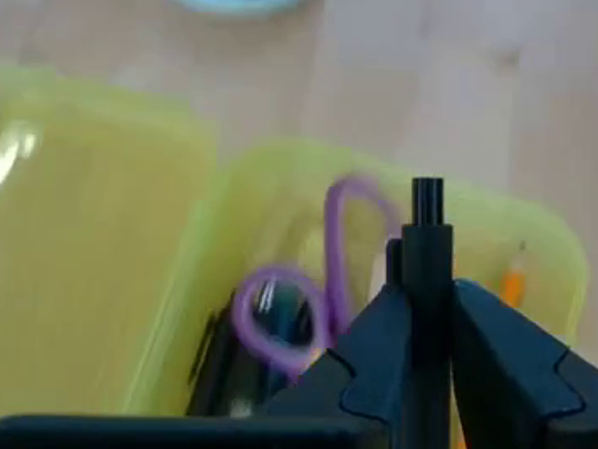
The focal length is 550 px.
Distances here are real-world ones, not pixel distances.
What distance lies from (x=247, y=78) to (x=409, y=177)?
0.09 meters

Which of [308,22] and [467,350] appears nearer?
[467,350]

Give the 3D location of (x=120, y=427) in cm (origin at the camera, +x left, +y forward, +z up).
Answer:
(1.2, 3.7, -1.3)

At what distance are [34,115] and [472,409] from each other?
0.25 m

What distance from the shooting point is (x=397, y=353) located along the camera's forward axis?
0.07 meters

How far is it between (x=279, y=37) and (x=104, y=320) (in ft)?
0.49

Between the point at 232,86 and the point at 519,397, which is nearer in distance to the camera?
the point at 519,397

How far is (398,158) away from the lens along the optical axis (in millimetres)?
238

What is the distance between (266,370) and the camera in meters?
0.21

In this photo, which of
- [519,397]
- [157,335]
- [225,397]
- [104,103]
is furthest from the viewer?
[104,103]

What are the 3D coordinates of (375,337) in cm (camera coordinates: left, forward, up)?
(-1.1, 7.9, -1.6)

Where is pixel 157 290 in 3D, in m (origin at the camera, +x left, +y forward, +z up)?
(0.060, 0.241, -0.028)

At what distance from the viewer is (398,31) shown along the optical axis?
0.821 feet

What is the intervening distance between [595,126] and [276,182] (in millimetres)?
144

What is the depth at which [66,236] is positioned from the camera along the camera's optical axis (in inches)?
9.91

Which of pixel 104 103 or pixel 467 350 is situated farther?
pixel 104 103

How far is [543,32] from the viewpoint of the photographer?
0.790ft

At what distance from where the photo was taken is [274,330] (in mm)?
210

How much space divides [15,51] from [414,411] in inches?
10.51

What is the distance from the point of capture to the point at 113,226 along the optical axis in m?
0.25

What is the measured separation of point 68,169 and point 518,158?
0.20 metres

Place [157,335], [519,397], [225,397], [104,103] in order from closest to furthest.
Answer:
[519,397] < [225,397] < [157,335] < [104,103]

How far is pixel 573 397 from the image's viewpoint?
0.194ft
